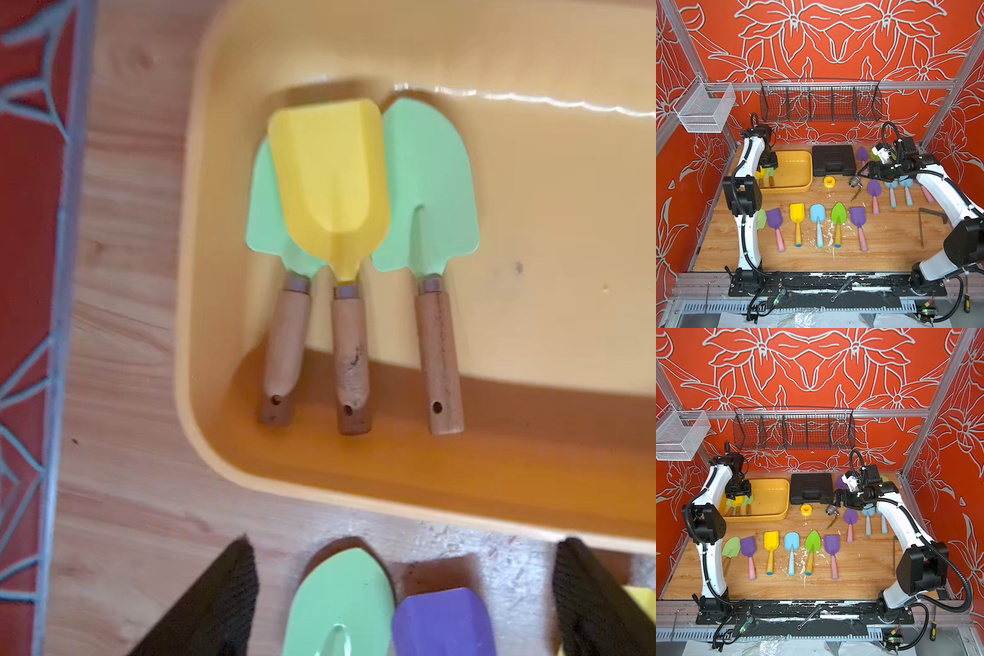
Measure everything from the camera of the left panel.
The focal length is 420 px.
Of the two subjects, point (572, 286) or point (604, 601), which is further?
point (572, 286)

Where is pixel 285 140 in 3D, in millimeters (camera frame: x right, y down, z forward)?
(-22, -102, 253)

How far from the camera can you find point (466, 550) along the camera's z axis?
0.29m

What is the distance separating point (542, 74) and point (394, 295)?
152 mm

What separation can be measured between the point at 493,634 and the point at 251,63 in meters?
0.38

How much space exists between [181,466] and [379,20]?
29.7cm

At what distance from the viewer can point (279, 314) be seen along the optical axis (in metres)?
0.27

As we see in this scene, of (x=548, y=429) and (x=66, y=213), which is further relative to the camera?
(x=66, y=213)

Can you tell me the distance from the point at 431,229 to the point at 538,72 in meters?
0.10

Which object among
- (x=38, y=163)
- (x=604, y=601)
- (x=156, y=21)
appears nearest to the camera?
(x=604, y=601)

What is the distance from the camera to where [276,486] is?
23.3cm

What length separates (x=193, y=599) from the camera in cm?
8.1

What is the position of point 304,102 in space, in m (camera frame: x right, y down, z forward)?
(-0.012, -0.129, 0.265)

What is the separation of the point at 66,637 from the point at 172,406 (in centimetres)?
19.3

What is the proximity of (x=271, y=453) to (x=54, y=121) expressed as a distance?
10.56 inches

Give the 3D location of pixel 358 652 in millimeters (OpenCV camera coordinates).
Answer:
(25, 218, 310)

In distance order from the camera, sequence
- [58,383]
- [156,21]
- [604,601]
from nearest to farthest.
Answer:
[604,601] < [156,21] < [58,383]

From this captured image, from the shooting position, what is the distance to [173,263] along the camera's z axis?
1.024ft

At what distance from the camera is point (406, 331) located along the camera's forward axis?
0.28 metres

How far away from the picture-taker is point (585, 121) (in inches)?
9.28

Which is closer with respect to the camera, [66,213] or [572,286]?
[572,286]

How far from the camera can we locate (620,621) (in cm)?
6.3

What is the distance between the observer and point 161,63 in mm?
298
